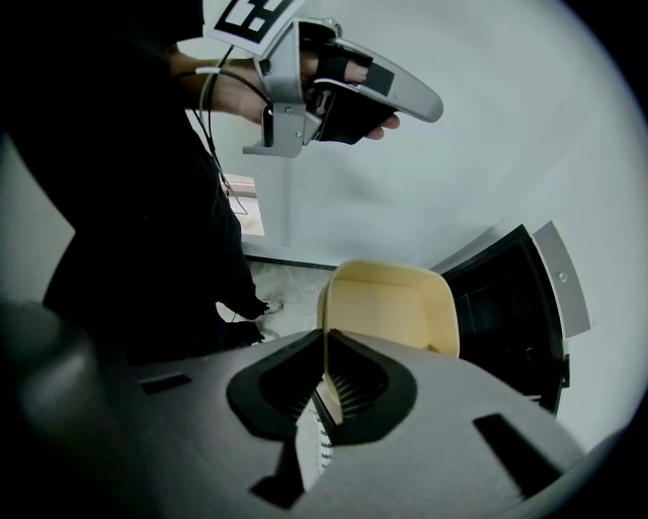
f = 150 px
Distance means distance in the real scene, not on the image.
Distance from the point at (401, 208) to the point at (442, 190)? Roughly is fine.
~0.20 meters
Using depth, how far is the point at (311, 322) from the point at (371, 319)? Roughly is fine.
~0.93 meters
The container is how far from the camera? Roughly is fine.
~0.15 meters
